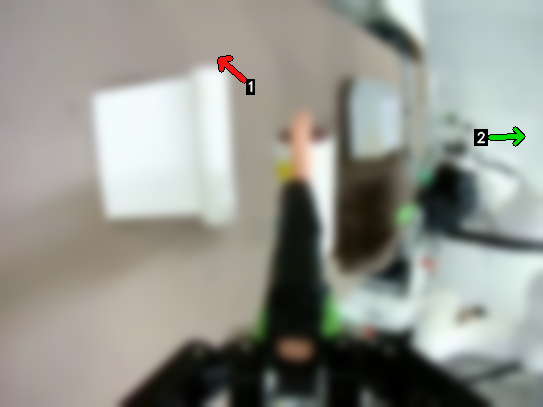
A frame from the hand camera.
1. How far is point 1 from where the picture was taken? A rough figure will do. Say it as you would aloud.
Thirty centimetres.
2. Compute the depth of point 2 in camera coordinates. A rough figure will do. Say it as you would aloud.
Two hundred thirty-seven centimetres.
